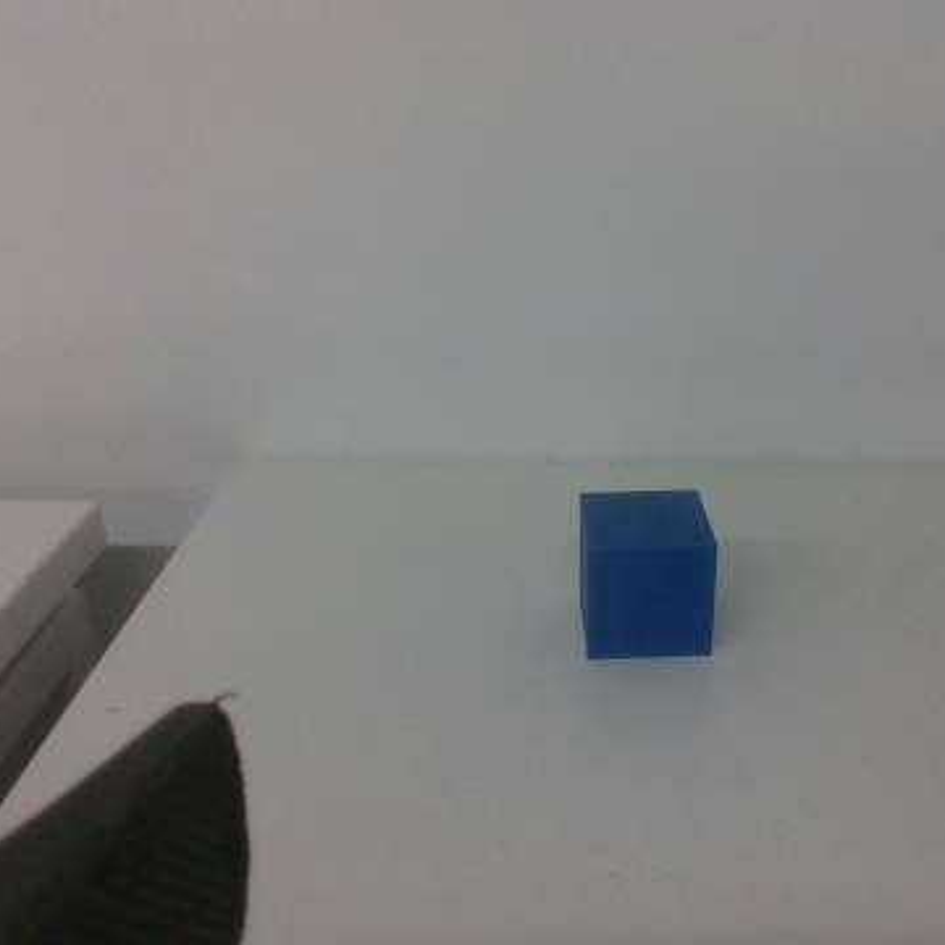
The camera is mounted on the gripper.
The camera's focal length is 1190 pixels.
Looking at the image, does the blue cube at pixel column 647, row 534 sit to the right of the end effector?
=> yep
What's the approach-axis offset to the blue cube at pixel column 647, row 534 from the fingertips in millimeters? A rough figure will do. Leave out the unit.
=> 311
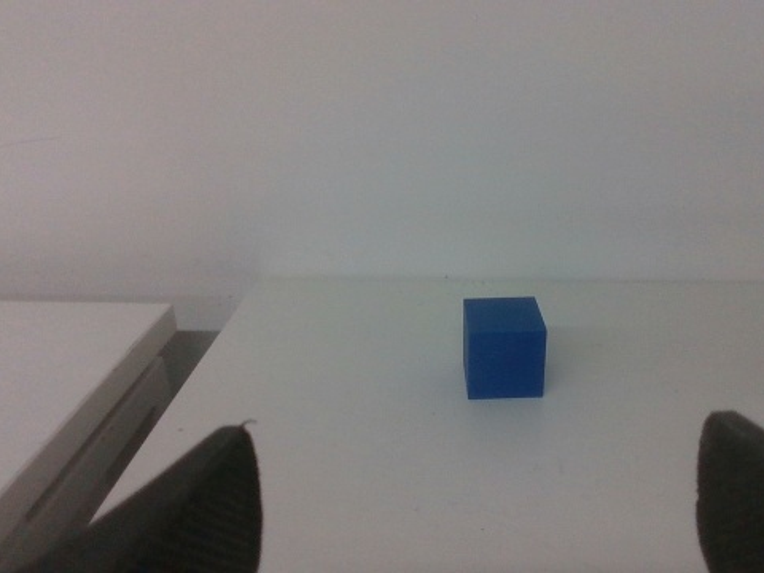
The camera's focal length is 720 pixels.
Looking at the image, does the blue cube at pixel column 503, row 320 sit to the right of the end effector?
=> yep
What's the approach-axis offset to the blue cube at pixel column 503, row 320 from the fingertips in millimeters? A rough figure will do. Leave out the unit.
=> 316
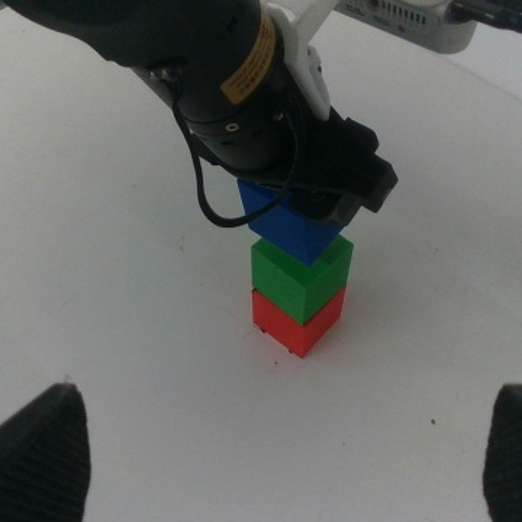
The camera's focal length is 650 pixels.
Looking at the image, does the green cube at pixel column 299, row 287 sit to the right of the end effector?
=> yep
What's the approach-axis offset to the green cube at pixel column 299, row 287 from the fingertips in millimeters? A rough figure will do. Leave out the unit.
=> 291
